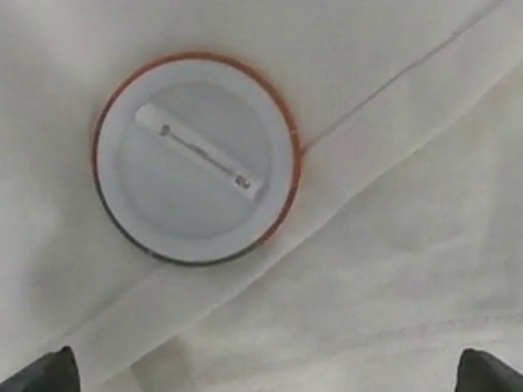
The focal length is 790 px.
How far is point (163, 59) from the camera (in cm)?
16.1
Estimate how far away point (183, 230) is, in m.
0.164
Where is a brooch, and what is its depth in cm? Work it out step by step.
Position in the image: (197, 159)
Opposite edges: (149, 67), (241, 252)
Span in pixels = √((241 - 149)² + (252 - 67)²) = 207 px
Real span ≈ 4.2 cm
Distance = focal length × real span / span in pixels = 790 × 4.2 / 207 = 16.0 cm
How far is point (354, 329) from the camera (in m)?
0.174
